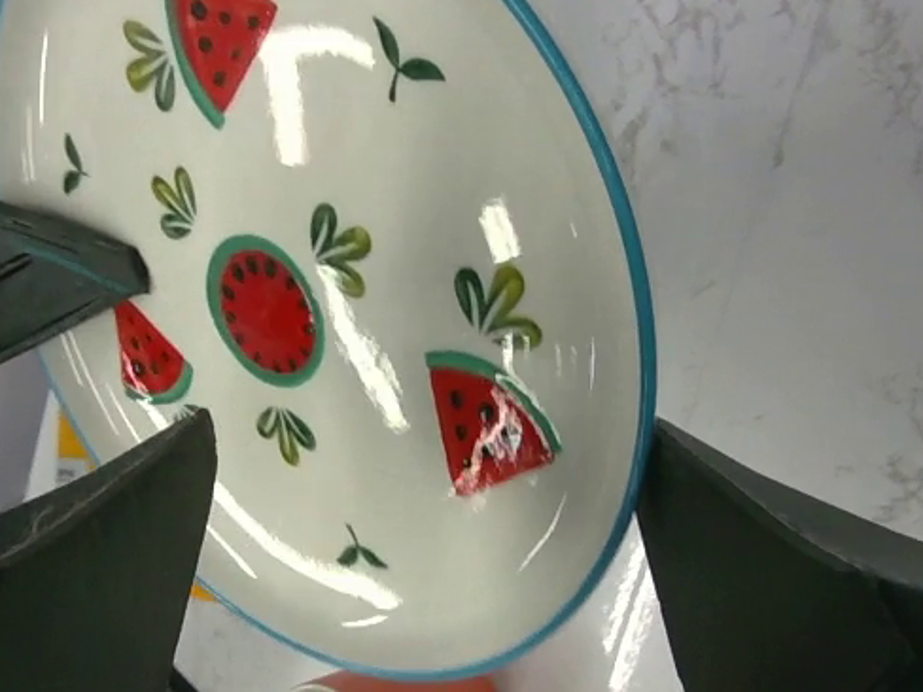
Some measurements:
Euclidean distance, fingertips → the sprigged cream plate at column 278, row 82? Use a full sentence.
The distance from the fingertips to the sprigged cream plate is 8.5 cm.
